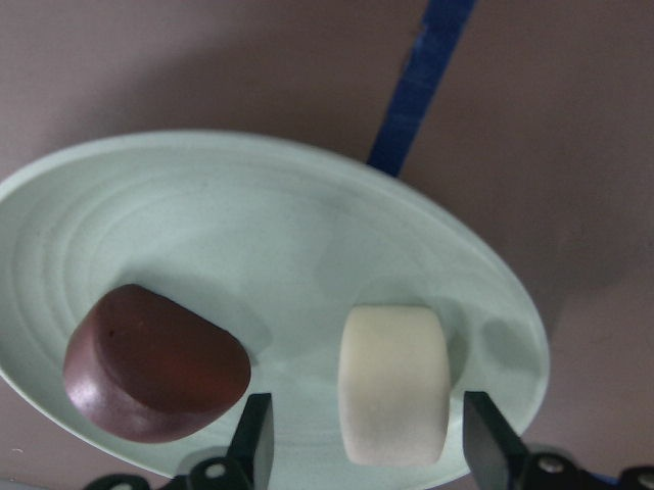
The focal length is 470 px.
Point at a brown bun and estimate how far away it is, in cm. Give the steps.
Pixel: (153, 364)
Endpoints: (76, 330), (223, 413)
Size in pixels = sqrt((223 - 76)**2 + (413 - 330)**2) = 169 px
True size ~ 5.8 cm
Depth = focal length * true size / size in pixels = 470 * 5.8 / 169 = 16.1 cm
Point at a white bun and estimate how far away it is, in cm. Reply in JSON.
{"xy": [393, 383], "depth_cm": 14.7}
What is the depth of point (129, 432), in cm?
16.0
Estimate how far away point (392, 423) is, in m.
0.148
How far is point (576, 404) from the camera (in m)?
0.200
